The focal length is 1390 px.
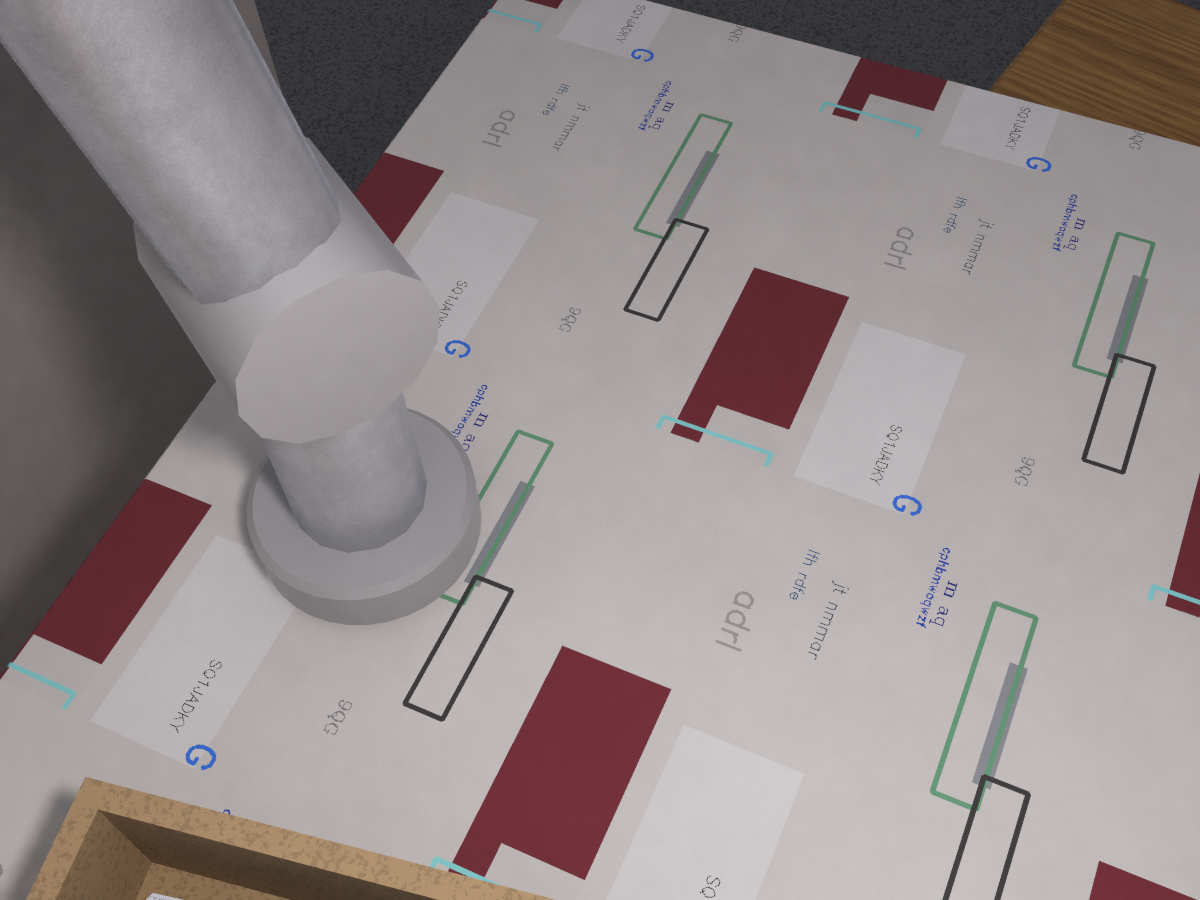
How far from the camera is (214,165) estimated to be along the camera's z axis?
0.45 metres

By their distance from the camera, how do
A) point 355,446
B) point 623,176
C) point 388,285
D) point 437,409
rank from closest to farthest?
point 388,285 → point 355,446 → point 437,409 → point 623,176

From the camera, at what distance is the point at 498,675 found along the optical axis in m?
0.67

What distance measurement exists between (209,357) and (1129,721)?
44.4 cm

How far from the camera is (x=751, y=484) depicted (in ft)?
2.39

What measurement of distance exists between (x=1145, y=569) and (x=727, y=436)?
8.68 inches

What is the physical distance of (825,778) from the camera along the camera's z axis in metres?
0.64

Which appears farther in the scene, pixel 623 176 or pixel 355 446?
pixel 623 176

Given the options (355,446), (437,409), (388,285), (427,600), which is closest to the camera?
(388,285)

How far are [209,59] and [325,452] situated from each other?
21.3 cm

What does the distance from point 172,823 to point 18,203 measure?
0.56 m

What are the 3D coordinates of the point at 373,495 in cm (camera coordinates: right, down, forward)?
(-10.4, 2.1, 64.0)

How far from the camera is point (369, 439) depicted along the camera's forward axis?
1.992ft

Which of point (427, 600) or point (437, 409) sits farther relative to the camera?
point (437, 409)

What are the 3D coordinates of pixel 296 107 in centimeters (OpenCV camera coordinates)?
(-42.9, -48.4, 196.2)

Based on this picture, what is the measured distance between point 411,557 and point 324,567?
4.2 cm

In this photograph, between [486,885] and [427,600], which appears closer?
[486,885]

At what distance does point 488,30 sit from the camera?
931 mm

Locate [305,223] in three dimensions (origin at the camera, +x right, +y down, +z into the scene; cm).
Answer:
(-10.6, -8.1, 49.8)

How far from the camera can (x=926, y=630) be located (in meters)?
0.68

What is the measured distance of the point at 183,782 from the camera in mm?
650

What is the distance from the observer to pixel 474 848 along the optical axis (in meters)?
0.63

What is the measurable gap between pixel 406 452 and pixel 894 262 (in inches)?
12.88
